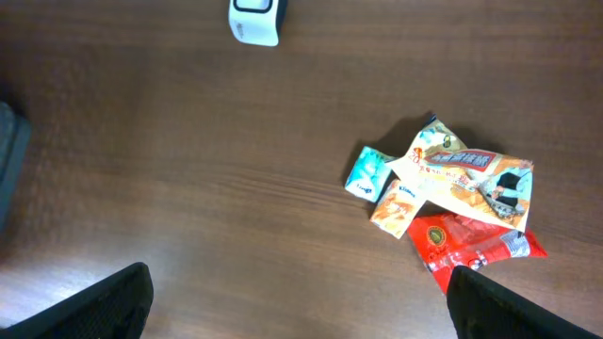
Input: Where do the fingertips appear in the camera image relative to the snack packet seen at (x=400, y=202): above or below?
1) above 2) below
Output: 2) below
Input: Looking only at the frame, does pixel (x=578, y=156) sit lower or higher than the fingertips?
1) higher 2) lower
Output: 1) higher
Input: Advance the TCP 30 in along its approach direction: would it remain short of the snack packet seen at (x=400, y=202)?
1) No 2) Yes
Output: 1) No
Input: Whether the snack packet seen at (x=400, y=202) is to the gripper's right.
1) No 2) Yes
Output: 2) Yes
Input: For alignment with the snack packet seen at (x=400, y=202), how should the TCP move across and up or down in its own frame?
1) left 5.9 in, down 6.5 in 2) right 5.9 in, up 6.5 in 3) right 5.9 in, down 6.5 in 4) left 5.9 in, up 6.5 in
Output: 3) right 5.9 in, down 6.5 in
